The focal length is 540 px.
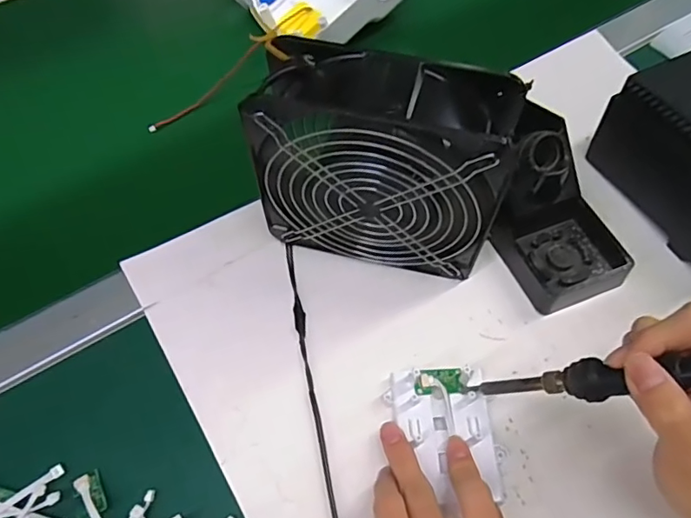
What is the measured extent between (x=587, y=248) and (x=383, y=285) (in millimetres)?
153

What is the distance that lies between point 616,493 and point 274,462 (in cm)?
20.4

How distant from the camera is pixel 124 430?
0.34m

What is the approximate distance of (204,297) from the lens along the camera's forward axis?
391 millimetres

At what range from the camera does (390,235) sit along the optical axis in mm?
356

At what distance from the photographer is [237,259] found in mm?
404

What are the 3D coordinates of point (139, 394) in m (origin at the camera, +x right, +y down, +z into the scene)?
(-0.137, 0.090, 0.357)

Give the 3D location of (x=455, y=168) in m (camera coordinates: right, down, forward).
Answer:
(0.059, -0.049, 0.286)

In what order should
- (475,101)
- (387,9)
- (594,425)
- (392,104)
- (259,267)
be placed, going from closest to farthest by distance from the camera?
(392,104) → (475,101) → (594,425) → (259,267) → (387,9)

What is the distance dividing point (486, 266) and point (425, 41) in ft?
1.59

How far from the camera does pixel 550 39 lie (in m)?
0.75

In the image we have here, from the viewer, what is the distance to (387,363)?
1.200 feet

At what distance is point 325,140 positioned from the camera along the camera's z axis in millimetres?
295

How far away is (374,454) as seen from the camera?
1.096 ft

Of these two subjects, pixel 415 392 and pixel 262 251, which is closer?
pixel 415 392

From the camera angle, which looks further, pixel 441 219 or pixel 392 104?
pixel 441 219

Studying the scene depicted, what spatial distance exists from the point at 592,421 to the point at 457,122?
206mm

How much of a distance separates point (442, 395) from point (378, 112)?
0.18 metres

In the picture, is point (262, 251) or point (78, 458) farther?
point (262, 251)

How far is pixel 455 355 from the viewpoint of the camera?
36.5cm

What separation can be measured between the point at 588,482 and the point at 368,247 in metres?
0.20

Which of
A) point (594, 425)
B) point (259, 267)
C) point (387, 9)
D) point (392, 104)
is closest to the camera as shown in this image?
point (392, 104)

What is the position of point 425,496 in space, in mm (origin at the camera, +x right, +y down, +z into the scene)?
(43, 127, 287)
